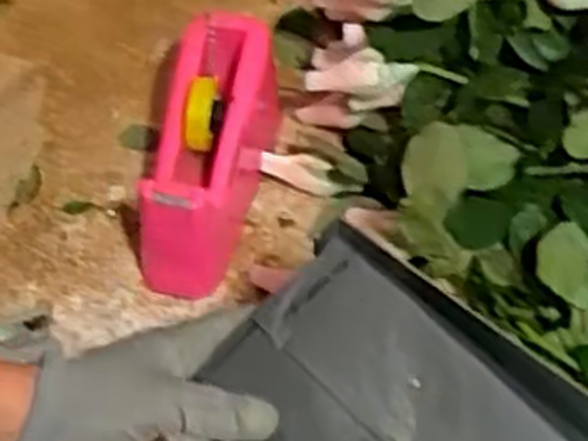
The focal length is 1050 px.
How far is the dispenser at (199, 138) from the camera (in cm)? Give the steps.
Edges: (246, 15), (171, 297)
True span ≈ 22.2 cm
Span in pixels = sqrt((246 - 171)^2 + (297 - 15)^2) = 292 px
Distance from the camera = focal length * true span / span in pixels = 1050 * 22.2 / 292 = 79.8 cm
